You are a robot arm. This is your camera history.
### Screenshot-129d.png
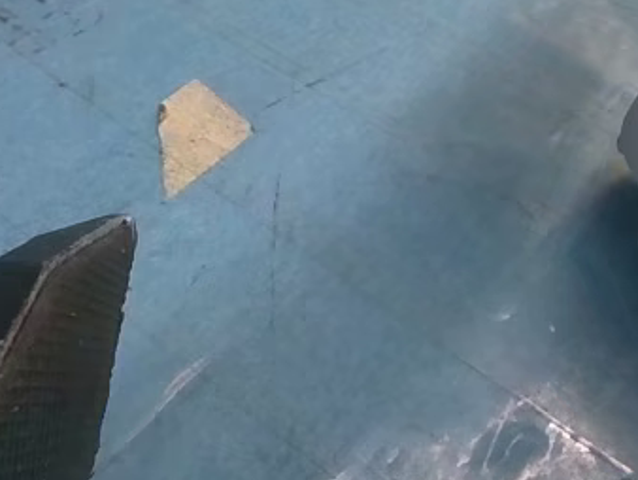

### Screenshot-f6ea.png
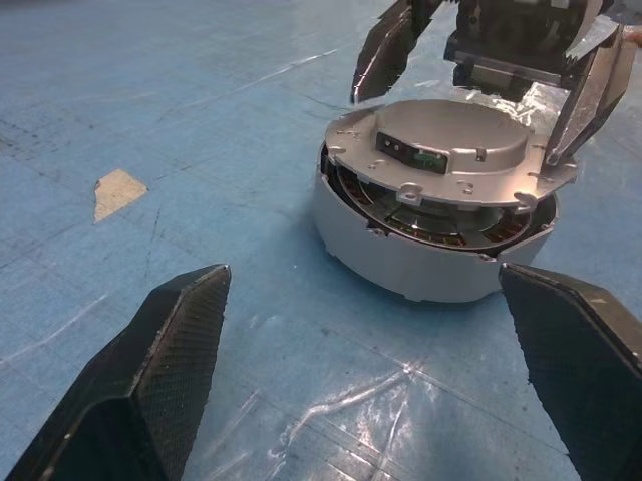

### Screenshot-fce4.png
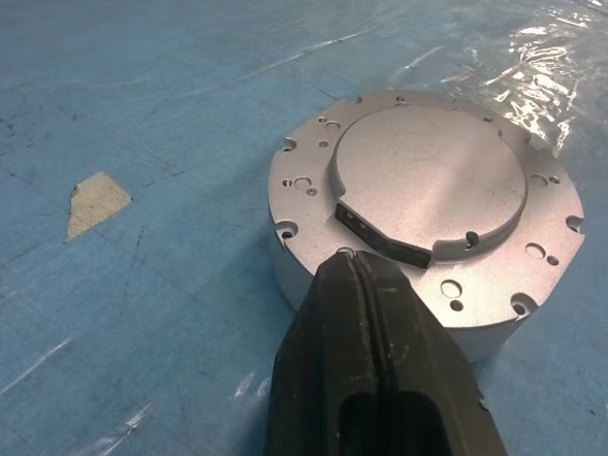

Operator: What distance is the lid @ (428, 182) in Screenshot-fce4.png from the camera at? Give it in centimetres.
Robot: I'd say 11.6 cm.
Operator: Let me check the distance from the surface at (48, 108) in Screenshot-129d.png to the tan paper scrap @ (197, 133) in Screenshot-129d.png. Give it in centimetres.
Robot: It's about 3.8 cm.
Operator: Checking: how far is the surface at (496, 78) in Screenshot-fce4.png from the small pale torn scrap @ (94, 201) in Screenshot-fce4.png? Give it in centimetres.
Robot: roughly 27.9 cm
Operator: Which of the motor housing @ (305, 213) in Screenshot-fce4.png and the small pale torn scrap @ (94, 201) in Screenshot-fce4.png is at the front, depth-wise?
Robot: That's the motor housing.
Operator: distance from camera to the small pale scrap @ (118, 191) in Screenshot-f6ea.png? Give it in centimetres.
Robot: That's 17.9 cm.
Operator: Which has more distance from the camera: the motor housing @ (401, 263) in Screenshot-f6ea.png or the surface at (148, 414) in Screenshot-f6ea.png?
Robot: I'd go with the motor housing @ (401, 263) in Screenshot-f6ea.png.
